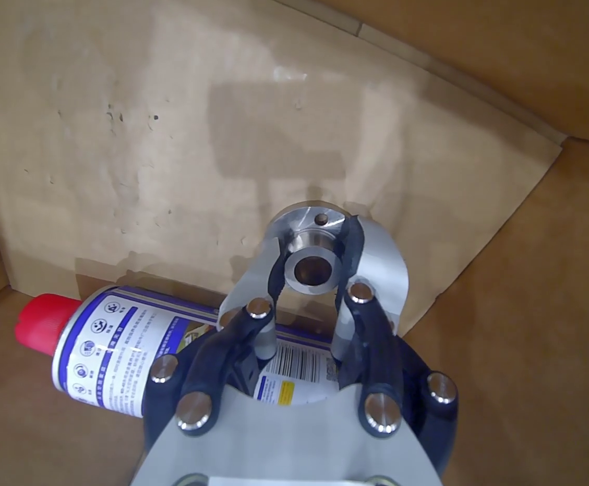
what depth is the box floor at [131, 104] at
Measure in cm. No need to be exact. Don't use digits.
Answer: Eleven centimetres
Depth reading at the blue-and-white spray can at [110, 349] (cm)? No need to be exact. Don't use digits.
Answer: Twelve centimetres
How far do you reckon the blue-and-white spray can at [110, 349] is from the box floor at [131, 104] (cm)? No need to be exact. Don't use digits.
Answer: Eleven centimetres
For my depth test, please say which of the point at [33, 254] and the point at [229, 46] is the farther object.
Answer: The point at [33, 254]
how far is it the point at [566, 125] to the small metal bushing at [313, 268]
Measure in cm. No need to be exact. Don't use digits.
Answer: Thirteen centimetres
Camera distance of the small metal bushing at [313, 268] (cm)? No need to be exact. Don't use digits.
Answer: Twelve centimetres
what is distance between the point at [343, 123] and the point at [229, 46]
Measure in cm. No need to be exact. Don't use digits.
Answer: Six centimetres
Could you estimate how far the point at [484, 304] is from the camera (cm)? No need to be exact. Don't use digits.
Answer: Twelve centimetres
